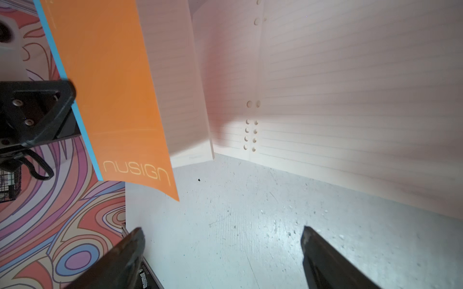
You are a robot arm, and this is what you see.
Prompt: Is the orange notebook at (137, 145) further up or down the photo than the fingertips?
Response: Up

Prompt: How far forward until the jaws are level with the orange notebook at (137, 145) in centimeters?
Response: ~7.4 centimeters

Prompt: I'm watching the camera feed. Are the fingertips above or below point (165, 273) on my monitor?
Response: Above

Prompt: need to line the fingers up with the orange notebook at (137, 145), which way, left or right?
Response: Left

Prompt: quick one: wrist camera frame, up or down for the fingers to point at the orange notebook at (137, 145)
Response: Up

